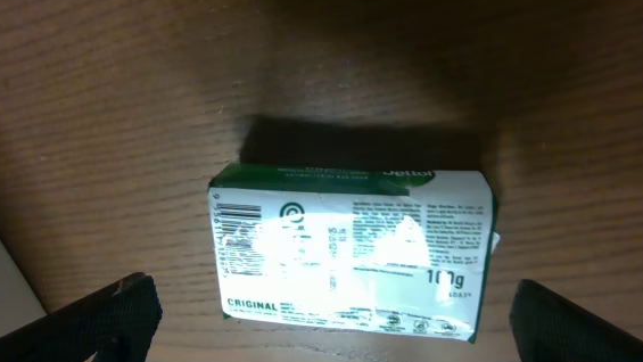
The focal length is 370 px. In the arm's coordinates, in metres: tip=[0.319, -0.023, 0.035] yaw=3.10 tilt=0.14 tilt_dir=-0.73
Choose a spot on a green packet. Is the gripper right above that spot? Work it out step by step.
Green packet: at (353, 248)
Where the gripper would land: (336, 260)
Error right in the picture: about 0.005 m
Error up in the picture: about 0.005 m
Picture right, in the arm's axes = (cos(yaw), sin(yaw)) = (cos(3.10), sin(3.10)) = (-0.999, 0.042)
Picture up, in the arm's axes = (-sin(yaw), cos(yaw)) = (-0.042, -0.999)
Move = error right * picture right + error up * picture up = 0.005 * (-0.999, 0.042) + 0.005 * (-0.042, -0.999) = (-0.005, -0.005) m
New position = tip + move = (0.319, -0.023) + (-0.005, -0.005) = (0.314, -0.028) m
Length of the move = sqrt((-0.005)^2 + (-0.005)^2) = 0.007 m
Lined up (within 0.02 m)? 0.007 < 0.02, so yes
